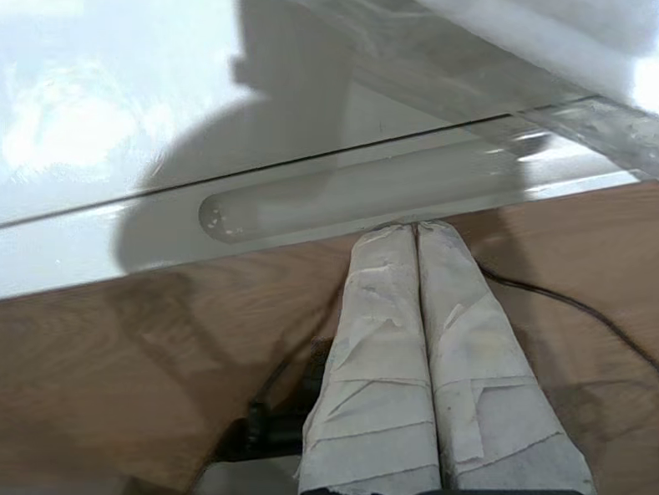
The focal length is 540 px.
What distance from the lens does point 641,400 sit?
780 mm

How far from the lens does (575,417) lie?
81.1cm

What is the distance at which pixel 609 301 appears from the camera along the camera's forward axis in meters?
0.74

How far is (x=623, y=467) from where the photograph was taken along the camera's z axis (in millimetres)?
829

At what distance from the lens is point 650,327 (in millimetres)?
738
